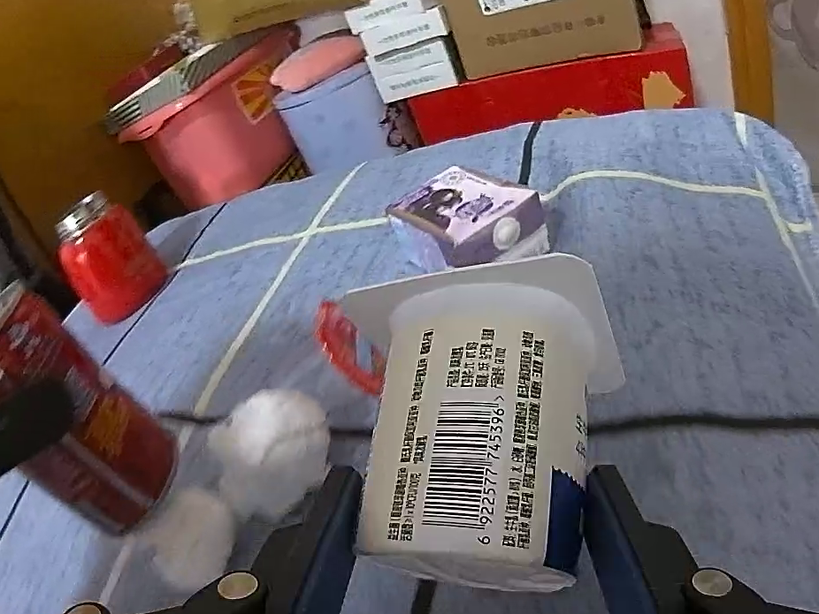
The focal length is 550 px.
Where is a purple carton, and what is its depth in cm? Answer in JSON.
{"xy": [473, 215], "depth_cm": 25.0}
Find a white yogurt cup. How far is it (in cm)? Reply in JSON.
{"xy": [482, 431], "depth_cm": 10.0}
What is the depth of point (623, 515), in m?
0.095
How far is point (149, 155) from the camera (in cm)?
78.9
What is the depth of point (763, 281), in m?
0.214
